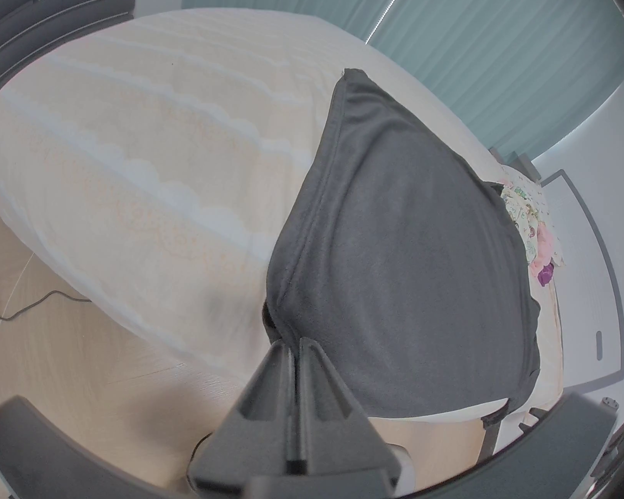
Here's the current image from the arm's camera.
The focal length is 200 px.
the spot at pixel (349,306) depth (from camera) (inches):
4.7
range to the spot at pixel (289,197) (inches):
4.9
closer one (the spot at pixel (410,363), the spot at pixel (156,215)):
spot at pixel (156,215)
